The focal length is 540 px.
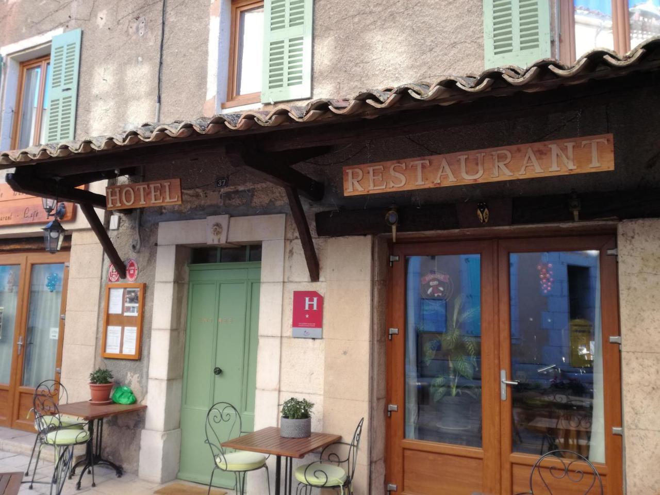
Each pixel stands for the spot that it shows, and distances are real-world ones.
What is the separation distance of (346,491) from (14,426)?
490 centimetres

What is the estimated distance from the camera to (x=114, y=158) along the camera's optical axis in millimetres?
4520

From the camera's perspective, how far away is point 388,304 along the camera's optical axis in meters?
4.72

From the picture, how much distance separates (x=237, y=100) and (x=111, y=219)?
6.38ft

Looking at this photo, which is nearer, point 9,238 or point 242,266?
point 242,266

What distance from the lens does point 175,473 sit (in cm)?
541

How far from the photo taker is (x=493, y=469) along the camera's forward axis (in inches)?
162

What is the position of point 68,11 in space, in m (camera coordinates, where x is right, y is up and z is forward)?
(-3.33, 3.01, 6.89)

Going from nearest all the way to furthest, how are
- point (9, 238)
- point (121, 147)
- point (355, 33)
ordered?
point (121, 147) → point (355, 33) → point (9, 238)

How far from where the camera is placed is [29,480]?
5297 mm

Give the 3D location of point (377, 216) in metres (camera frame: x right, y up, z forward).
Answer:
(0.39, 0.25, 4.45)

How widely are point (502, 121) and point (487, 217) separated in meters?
0.75

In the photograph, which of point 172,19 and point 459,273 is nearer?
point 459,273

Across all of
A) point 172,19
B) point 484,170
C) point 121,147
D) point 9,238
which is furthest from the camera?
point 9,238

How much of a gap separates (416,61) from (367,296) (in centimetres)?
207

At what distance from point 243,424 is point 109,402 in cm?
143

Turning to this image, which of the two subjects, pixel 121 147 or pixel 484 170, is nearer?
pixel 484 170

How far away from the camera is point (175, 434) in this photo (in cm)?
542

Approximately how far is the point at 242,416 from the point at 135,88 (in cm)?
386

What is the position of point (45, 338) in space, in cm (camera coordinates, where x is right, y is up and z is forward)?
(-365, -117, 693)

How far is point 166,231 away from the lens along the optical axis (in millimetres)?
5641

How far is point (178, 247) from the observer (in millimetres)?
5605

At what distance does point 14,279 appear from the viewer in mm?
7340
